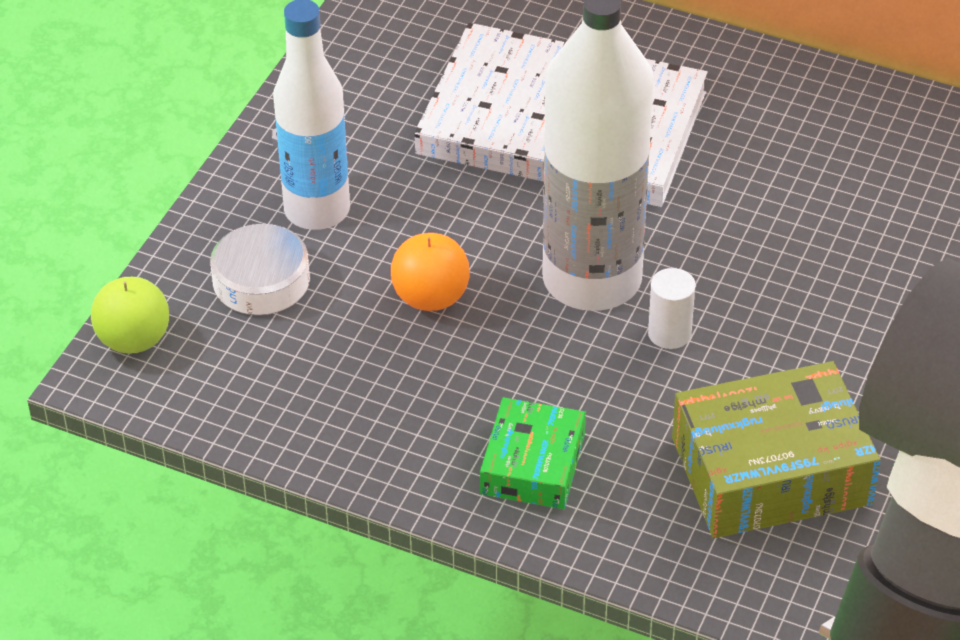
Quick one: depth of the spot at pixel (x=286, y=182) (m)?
Around 2.22 meters.
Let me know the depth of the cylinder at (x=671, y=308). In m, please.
Around 2.11 meters.
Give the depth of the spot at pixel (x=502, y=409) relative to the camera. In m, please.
Around 2.06 meters.
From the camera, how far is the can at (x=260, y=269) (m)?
Around 2.17 meters.
